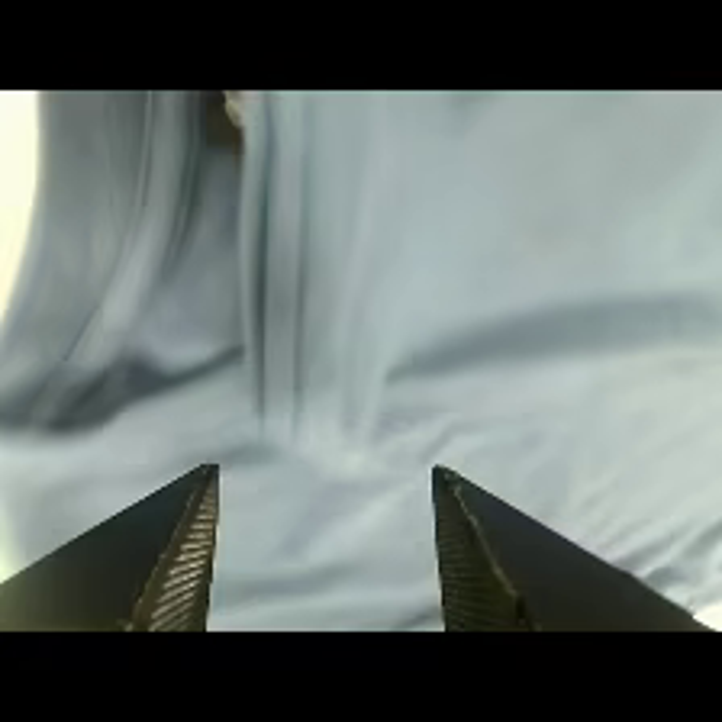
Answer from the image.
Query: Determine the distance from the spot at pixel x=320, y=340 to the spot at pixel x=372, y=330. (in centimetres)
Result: 1.6 cm
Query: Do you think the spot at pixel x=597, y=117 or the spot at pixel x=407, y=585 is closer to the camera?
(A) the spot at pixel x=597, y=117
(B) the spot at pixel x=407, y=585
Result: A
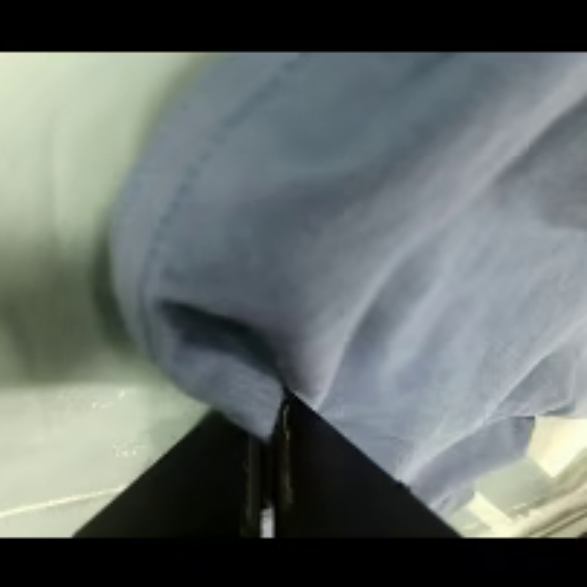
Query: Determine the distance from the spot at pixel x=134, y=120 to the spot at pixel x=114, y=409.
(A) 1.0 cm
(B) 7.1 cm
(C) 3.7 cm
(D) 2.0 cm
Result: B
